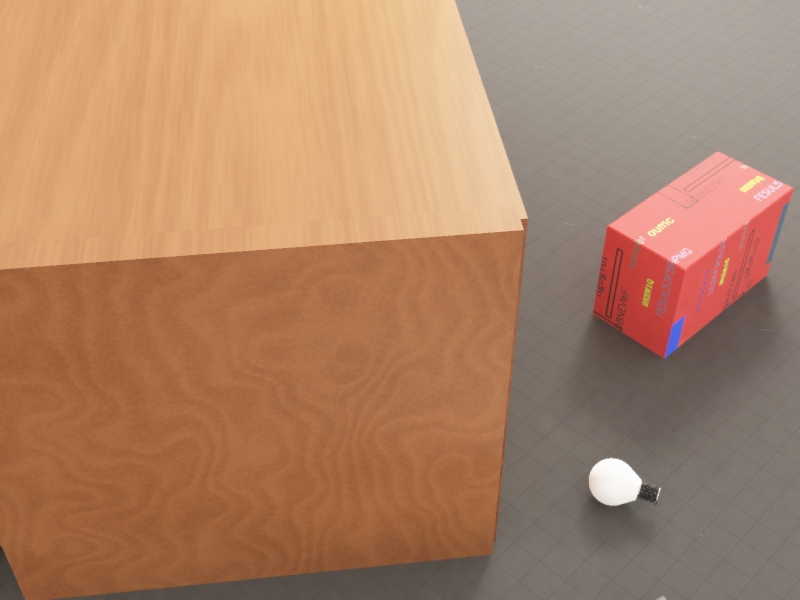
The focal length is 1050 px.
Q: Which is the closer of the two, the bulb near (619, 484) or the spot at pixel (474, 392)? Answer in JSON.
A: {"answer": "spot at pixel (474, 392)"}
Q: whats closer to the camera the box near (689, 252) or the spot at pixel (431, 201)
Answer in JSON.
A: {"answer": "spot at pixel (431, 201)"}
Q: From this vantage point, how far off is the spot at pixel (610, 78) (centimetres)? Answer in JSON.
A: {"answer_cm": 99.5}
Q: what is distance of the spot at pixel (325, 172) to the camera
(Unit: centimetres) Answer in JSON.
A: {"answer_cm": 47.7}
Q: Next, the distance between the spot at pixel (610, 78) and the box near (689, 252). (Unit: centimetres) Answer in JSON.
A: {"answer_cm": 36.3}
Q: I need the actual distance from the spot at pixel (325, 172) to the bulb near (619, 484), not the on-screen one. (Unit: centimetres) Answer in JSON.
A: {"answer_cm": 26.7}
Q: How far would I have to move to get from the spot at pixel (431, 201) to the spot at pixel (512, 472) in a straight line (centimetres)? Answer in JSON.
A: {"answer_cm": 24.6}
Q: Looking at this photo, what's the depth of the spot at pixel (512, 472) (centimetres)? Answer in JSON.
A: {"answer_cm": 64.8}
